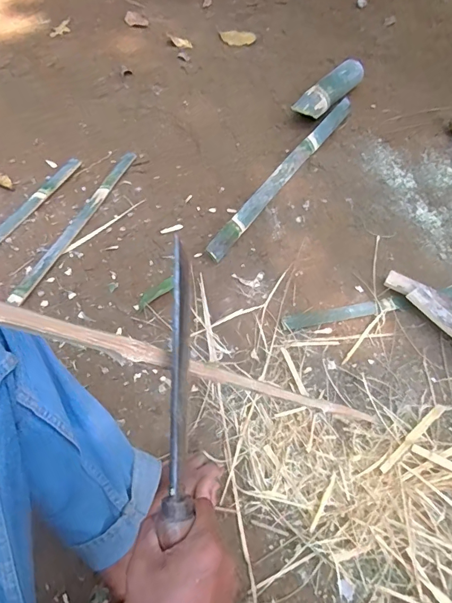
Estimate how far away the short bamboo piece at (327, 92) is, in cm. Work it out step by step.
Edges: (300, 114), (361, 64)
True size ≈ 22.7 cm
Apparent size = √((361 − 300)² + (114 − 64)²) = 79 px
Focal length ≈ 410 px
Depth = focal length × true size ÷ apparent size = 410 × 22.7 ÷ 79 = 117.8 cm
